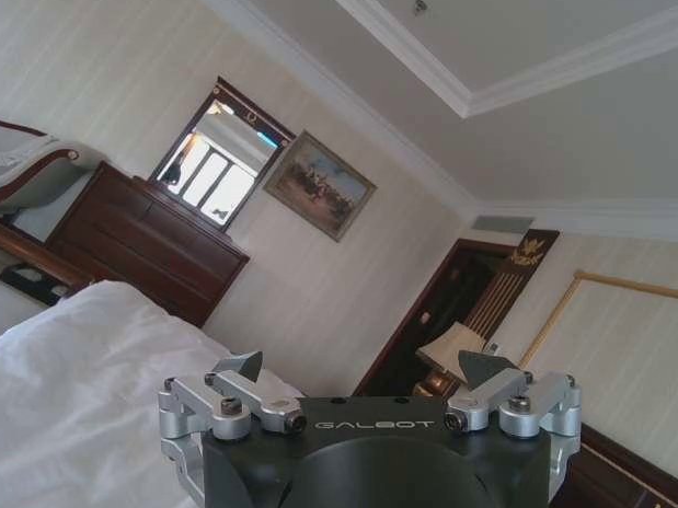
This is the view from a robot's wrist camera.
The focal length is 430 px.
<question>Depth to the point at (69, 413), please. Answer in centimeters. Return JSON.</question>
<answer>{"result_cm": 73}</answer>
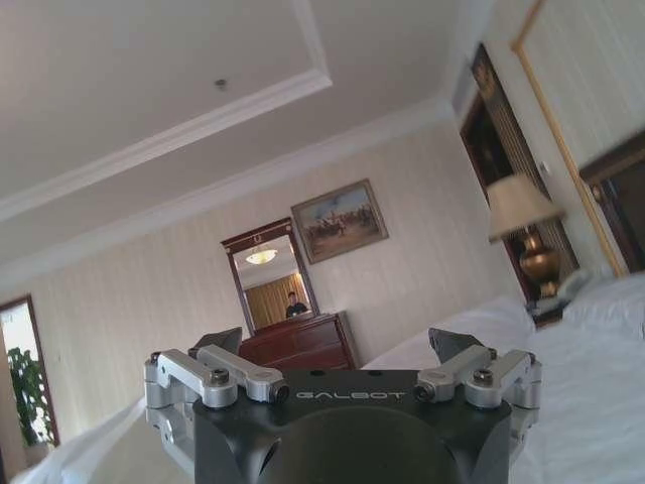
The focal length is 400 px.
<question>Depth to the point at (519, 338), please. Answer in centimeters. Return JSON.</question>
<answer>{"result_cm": 117}</answer>
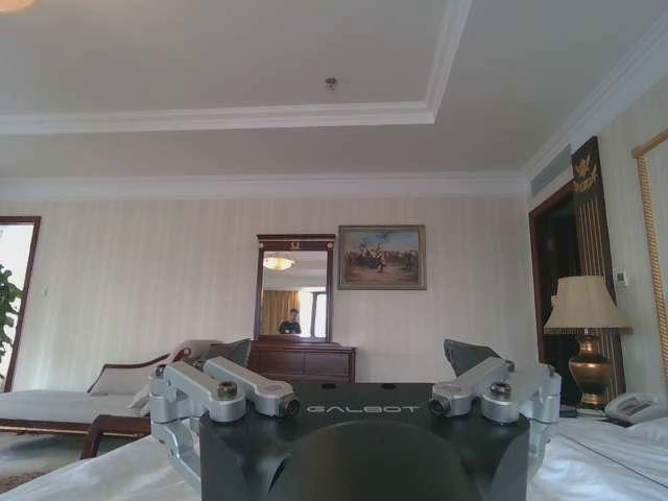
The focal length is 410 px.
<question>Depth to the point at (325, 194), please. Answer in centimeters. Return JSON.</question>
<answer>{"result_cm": 388}</answer>
